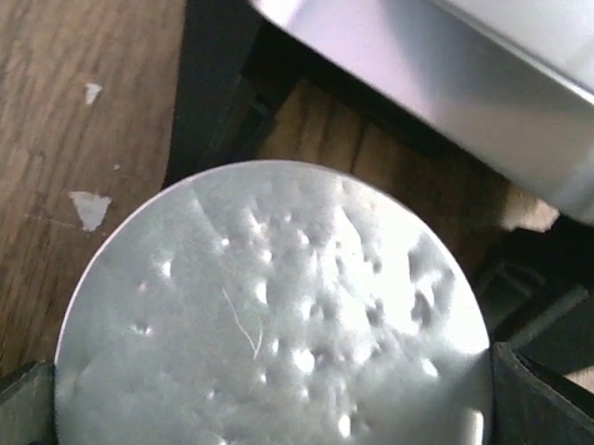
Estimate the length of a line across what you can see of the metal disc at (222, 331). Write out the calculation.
True size ≈ 7.8 cm
Opposite edges: (62, 331), (485, 333)
Size in pixels = √((485 − 62)² + (333 − 331)²) = 423 px
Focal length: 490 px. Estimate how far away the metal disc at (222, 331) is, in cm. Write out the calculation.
Distance from the camera = focal length × true size / size in pixels = 490 × 7.8 / 423 = 9.0 cm
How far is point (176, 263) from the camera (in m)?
0.092
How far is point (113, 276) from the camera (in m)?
0.092
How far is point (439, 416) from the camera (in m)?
0.086
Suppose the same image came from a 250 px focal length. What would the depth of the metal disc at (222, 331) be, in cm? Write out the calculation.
Distance from the camera = focal length × true size / size in pixels = 250 × 7.8 / 423 = 4.6 cm
